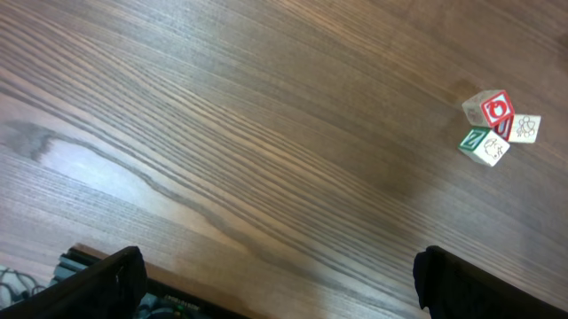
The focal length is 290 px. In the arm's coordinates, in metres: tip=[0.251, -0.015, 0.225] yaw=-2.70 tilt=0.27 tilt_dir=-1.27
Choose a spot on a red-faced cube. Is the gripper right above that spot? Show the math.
Red-faced cube: at (488, 109)
Going straight down, the gripper lands at: (276, 150)
Error right in the image ≈ 0.223 m
Error up in the image ≈ 0.051 m
Image right, in the arm's axes = (cos(yaw), sin(yaw)) = (cos(-2.70), sin(-2.70)) = (-0.904, -0.427)
Image up, in the arm's axes = (-sin(yaw), cos(yaw)) = (0.427, -0.904)
Move = error right × image right + error up × image up = 0.223 × (-0.904, -0.427) + 0.051 × (0.427, -0.904) = (-0.180, -0.141) m
Target = tip + move = (0.251, -0.015) + (-0.180, -0.141) = (0.071, -0.156) m
Length of the move = √((-0.180)² + (-0.141)²) = 0.229 m
Lined up (within 0.02 m)? 0.229 ≥ 0.02, so no
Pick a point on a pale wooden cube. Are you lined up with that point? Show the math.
Pale wooden cube: at (484, 146)
Going straight down, the gripper lands at: (276, 150)
Error right in the image ≈ 0.224 m
Error up in the image ≈ 0.010 m
Image right, in the arm's axes = (cos(yaw), sin(yaw)) = (cos(-2.70), sin(-2.70)) = (-0.904, -0.427)
Image up, in the arm's axes = (-sin(yaw), cos(yaw)) = (0.427, -0.904)
Move = error right × image right + error up × image up = 0.224 × (-0.904, -0.427) + 0.010 × (0.427, -0.904) = (-0.198, -0.105) m
Target = tip + move = (0.251, -0.015) + (-0.198, -0.105) = (0.053, -0.120) m
Length of the move = √((-0.198)² + (-0.105)²) = 0.224 m
Lined up (within 0.02 m)? 0.224 ≥ 0.02, so no
